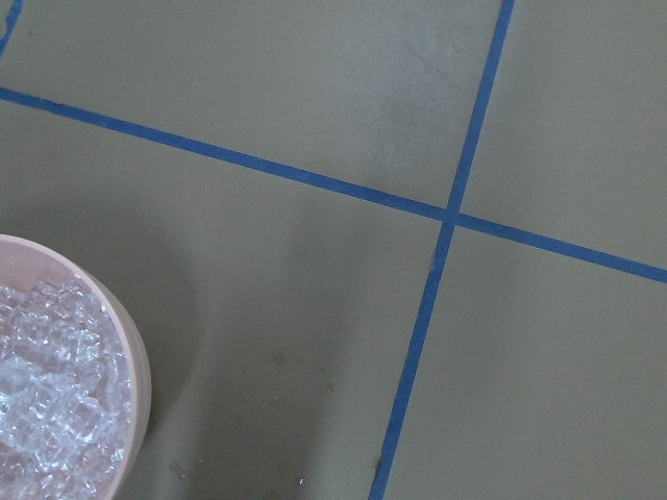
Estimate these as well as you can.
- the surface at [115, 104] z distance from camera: 396 mm
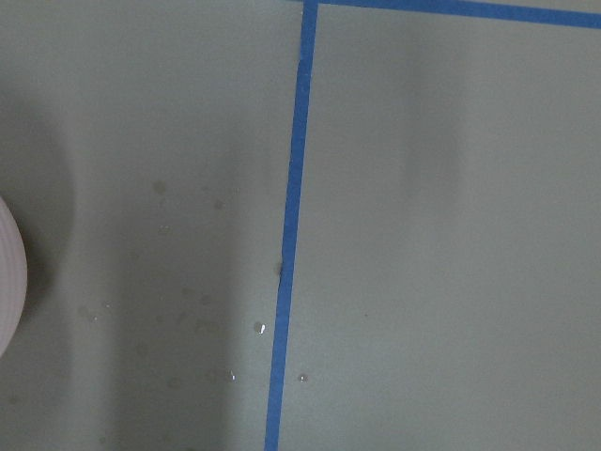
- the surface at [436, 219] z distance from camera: 310 mm
